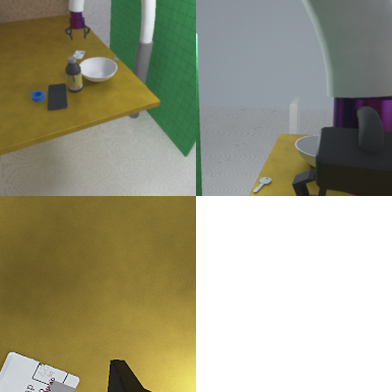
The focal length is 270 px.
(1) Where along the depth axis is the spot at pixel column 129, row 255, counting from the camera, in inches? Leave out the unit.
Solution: 7
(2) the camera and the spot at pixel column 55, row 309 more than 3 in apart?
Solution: yep
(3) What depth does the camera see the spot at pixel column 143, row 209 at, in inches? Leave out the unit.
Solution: 6
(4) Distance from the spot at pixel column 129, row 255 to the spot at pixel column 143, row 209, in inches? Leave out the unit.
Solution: 1
